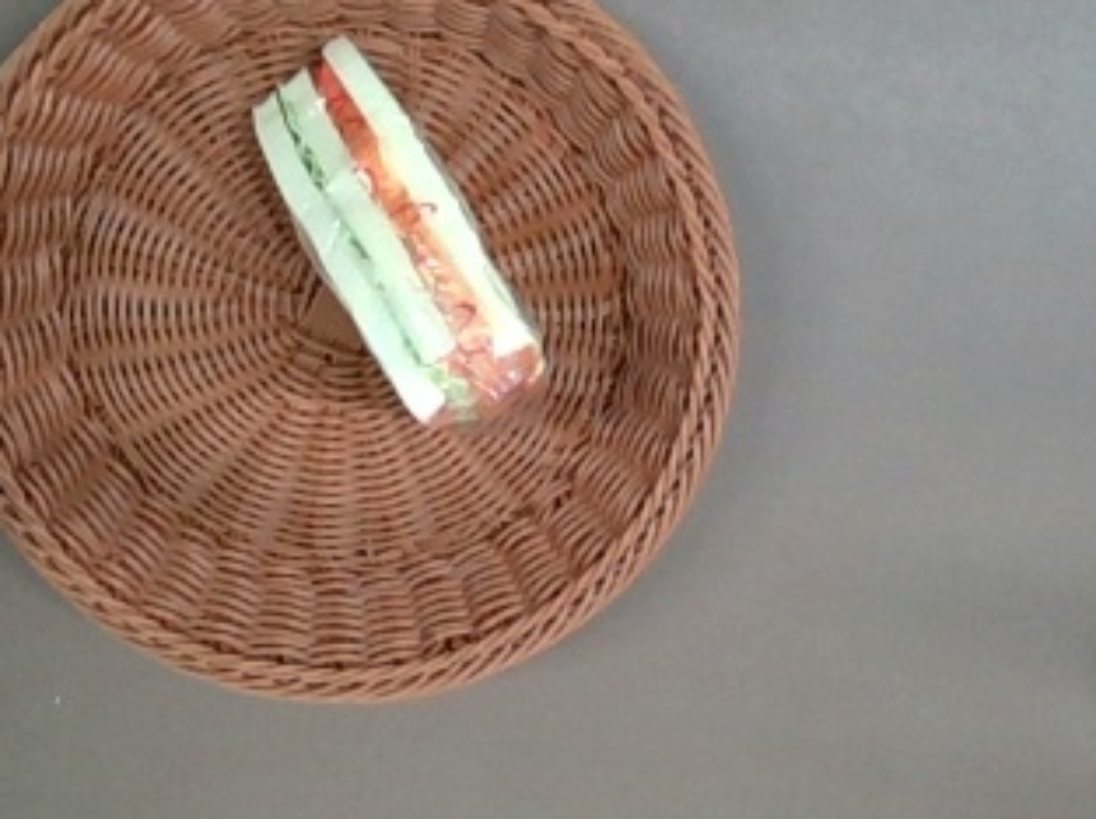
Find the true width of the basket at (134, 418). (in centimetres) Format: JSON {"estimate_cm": 29.1}
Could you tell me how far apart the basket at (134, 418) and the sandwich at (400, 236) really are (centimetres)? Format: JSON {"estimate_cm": 16.1}
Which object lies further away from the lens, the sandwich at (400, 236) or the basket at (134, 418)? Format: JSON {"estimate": "basket"}
